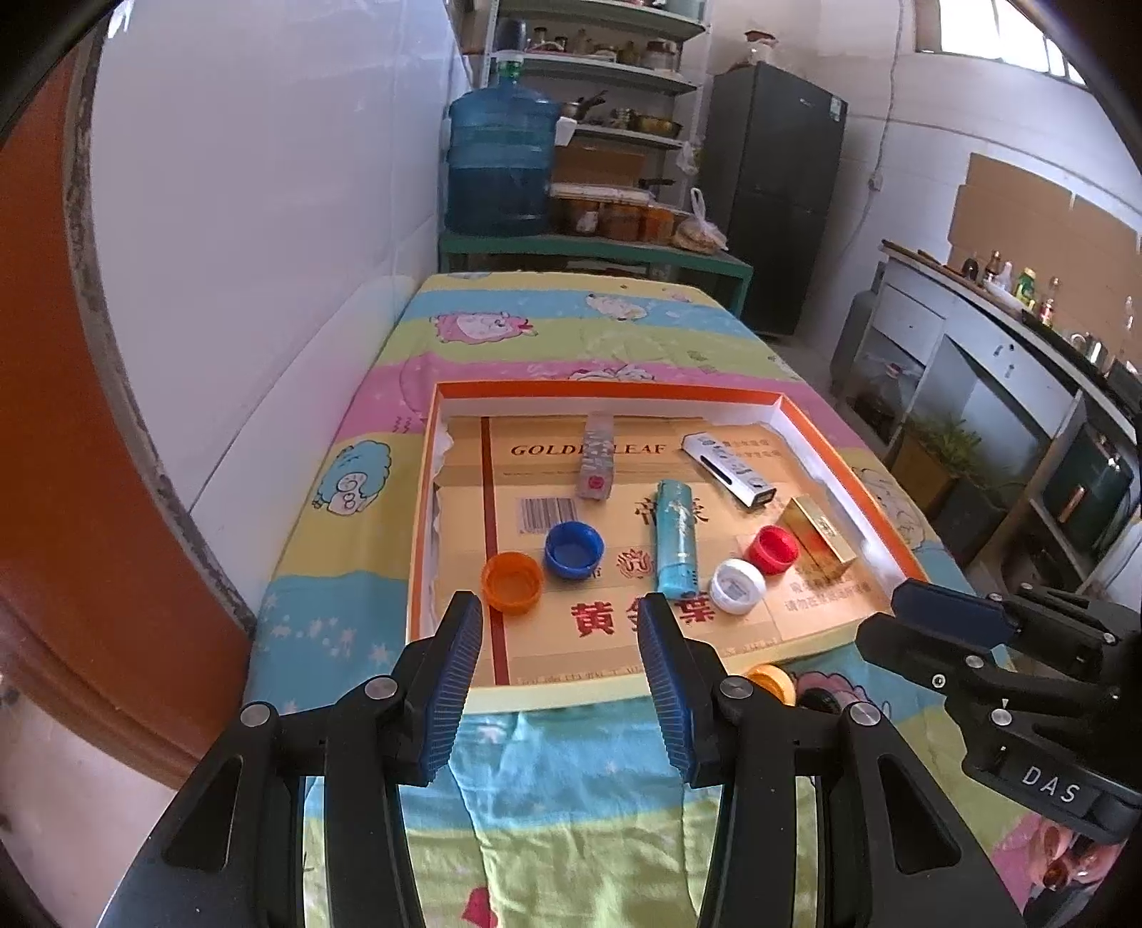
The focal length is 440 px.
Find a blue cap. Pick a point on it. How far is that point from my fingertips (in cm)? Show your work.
Where the fingertips would meet: pixel (562, 604), depth ~ 13.1 cm
Blue cap: pixel (572, 552), depth ~ 23.4 cm
Ahead = object depth - fingertip depth = 23.4 - 13.1 = 10.3 cm
Right of the fingertips ~ 0.5 cm
Down from the fingertips ~ -0.1 cm
Total distance = sqrt(ahead**2 + right**2 + down**2) = sqrt(10.3**2 + 0.5**2 + (-0.1)**2) = 10.3 cm
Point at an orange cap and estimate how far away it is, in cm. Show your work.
Pixel: (509, 578)
Edge pixels: (481, 583), (542, 583)
Span in the image = 542 - 481 = 61 px
Actual span ~ 3.1 cm
Depth = focal length * actual span / span in the image = 440 * 3.1 / 61 = 22.4 cm
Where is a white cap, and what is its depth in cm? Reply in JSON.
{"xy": [735, 584], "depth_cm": 22.9}
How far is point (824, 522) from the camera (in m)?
0.26
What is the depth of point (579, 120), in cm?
150.8
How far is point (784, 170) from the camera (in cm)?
147.8
